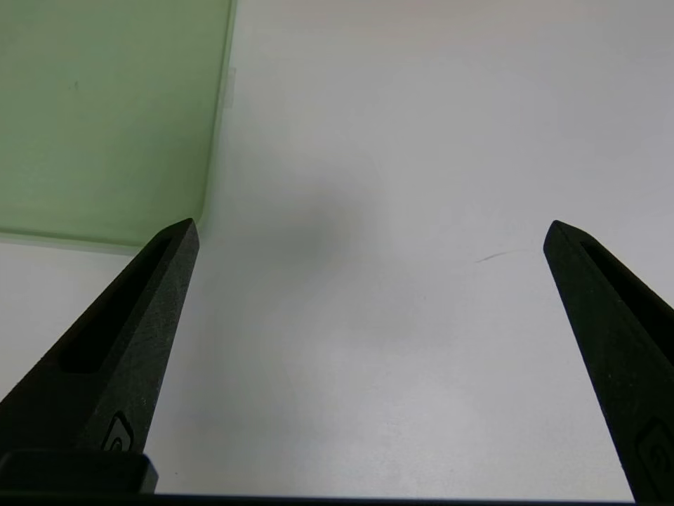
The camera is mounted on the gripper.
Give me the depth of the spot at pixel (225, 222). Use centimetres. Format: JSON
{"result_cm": 31.8}
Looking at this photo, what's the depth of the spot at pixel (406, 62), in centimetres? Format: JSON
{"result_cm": 33.8}
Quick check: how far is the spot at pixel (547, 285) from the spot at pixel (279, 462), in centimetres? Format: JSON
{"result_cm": 22.1}
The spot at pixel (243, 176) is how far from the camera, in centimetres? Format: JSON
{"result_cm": 32.3}
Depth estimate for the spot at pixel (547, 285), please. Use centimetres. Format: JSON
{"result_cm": 32.3}
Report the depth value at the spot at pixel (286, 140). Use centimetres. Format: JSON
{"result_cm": 32.7}
